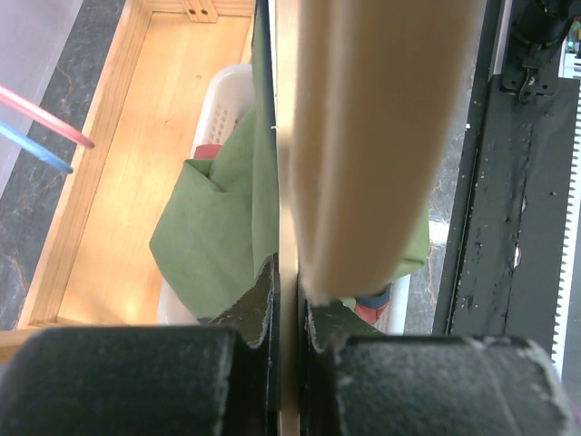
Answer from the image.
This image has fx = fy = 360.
The real-world distance between pixel column 486, row 289 and pixel column 20, row 331 is approximately 532 mm.
Measured from the camera, pixel column 486, row 289 is 446 mm away.
The distance between the lens and pixel column 361, row 313 is 372 mm.
Measured from the camera, pixel column 559, row 290 is 433 mm away.
Looking at pixel column 564, row 174 and pixel column 20, row 331, what sits nearer the lens is pixel column 20, row 331.
From the viewpoint, pixel column 133, row 74 is farther than pixel column 522, row 371 by approximately 562 mm.
